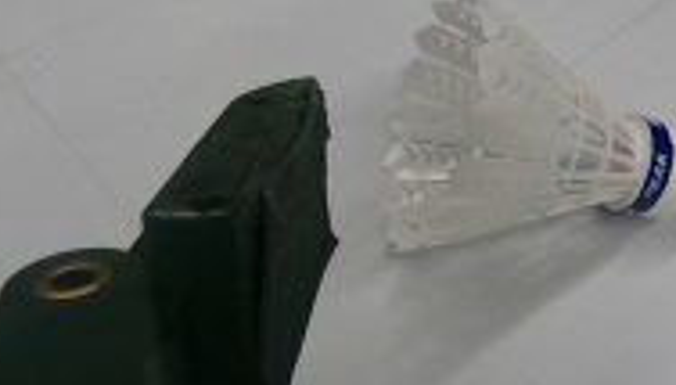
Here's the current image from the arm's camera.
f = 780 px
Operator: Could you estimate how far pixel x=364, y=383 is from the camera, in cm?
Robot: 18.0 cm
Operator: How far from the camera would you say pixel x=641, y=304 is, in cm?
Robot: 18.8 cm
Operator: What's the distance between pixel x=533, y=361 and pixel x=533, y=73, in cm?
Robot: 6.9 cm
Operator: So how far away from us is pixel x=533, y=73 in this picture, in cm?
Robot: 16.3 cm
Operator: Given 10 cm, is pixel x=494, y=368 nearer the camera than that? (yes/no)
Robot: no
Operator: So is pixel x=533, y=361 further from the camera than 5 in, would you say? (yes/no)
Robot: yes
